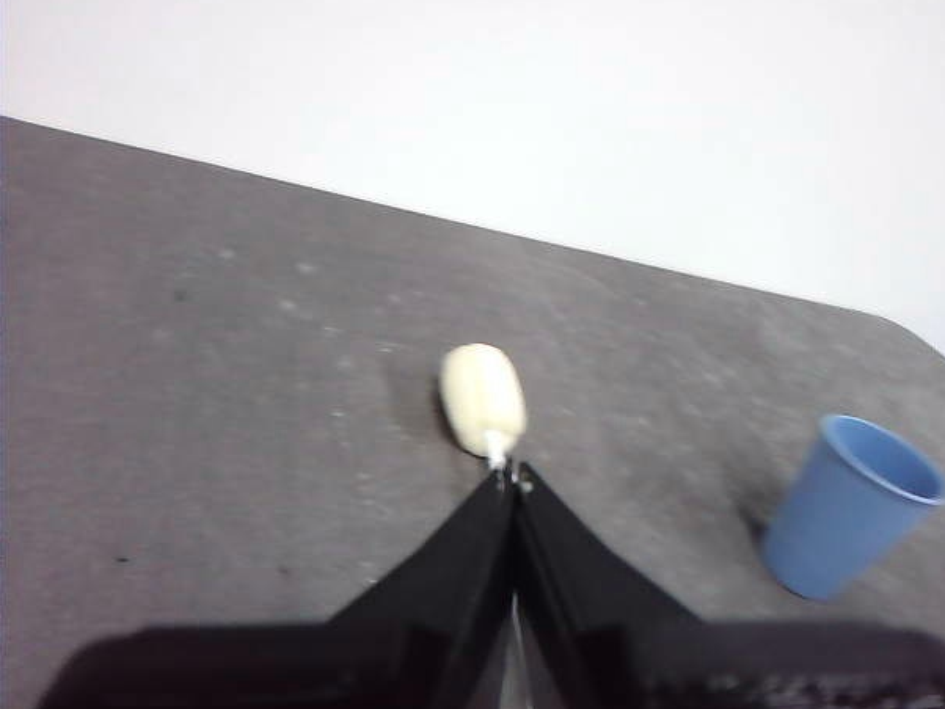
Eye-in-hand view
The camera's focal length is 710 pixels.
Robot, how far are your fingertips from the cup? Report lengths in millimetres.
=> It's 392 millimetres.
